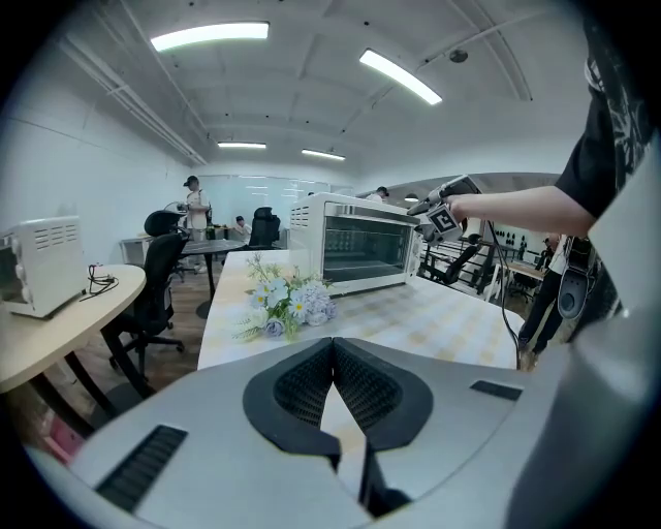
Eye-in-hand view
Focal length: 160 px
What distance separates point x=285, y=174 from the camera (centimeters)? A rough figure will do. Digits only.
479
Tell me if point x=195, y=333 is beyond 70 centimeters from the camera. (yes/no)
Yes.
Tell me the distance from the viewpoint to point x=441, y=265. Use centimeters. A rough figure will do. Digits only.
224
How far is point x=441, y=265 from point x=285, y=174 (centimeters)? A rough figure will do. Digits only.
522
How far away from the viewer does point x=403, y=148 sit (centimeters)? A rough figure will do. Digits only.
362
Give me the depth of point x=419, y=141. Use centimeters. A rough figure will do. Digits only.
309
